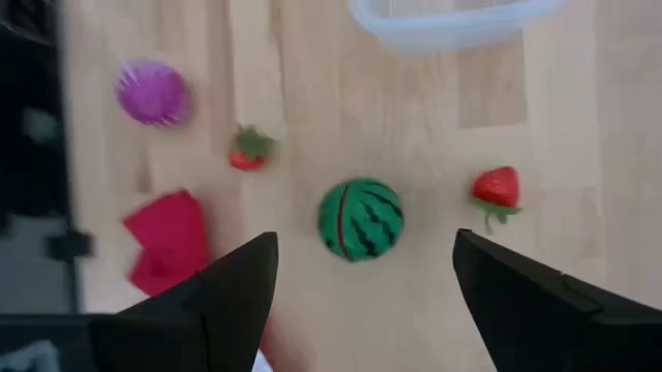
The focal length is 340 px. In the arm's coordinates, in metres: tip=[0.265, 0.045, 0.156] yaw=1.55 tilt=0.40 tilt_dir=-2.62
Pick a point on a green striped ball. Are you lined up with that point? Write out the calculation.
Green striped ball: at (360, 219)
Where the gripper would land: (384, 212)
Offset right in the image: about -0.015 m
Offset up in the image: about -0.005 m
Image right, in the arm's axes = (cos(yaw), sin(yaw)) = (cos(1.55), sin(1.55)) = (0.021, 1.000)
Image up, in the arm's axes = (-sin(yaw), cos(yaw)) = (-1.000, 0.021)
Move = offset right * image right + offset up * image up = -0.015 * (0.021, 1.000) + (-0.005) * (-1.000, 0.021) = (0.005, -0.015) m
Goal = tip + move = (0.265, 0.045) + (0.005, -0.015) = (0.270, 0.030) m
Distance to move = sqrt(0.005^2 + (-0.015)^2) = 0.016 m
Lined up (within 0.02 m)? 0.016 < 0.02, so yes
